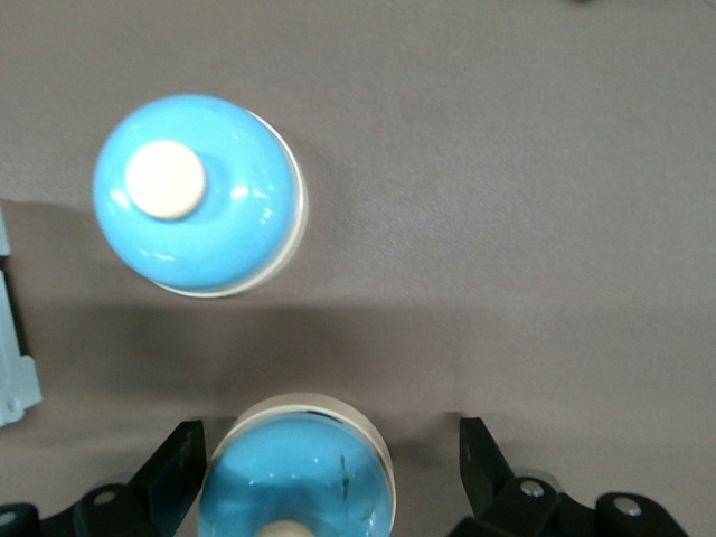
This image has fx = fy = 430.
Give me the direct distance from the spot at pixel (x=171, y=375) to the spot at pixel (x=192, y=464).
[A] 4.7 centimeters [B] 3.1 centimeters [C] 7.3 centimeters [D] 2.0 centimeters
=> [B]
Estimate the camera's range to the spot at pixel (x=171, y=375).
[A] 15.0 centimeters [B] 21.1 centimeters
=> [A]
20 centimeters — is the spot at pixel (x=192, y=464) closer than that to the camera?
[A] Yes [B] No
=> [A]
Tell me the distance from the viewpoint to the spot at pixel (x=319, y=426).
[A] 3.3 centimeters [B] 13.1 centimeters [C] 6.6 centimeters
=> [B]
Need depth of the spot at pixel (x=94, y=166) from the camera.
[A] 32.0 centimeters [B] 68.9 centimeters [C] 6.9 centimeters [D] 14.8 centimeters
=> [D]
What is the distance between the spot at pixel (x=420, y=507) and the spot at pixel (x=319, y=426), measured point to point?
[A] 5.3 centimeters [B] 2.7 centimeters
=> [A]
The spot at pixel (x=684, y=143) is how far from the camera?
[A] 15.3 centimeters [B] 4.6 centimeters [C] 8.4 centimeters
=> [A]
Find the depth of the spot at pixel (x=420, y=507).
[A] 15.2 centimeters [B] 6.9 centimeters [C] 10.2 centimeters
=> [A]
